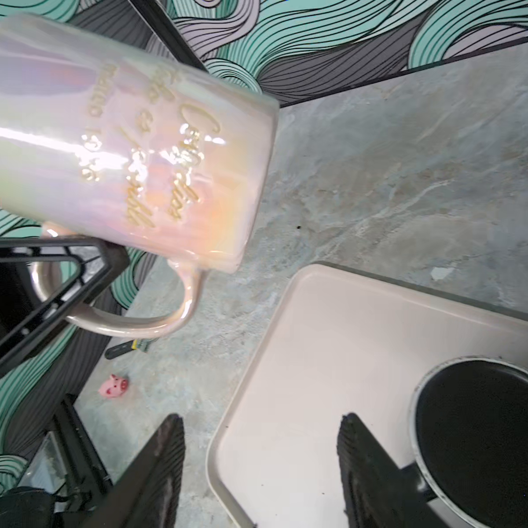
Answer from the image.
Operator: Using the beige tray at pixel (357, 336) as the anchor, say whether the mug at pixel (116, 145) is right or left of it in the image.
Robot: left
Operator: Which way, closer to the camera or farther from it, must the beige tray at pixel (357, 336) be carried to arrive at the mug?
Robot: closer
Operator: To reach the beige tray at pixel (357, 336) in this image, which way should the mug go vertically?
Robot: down
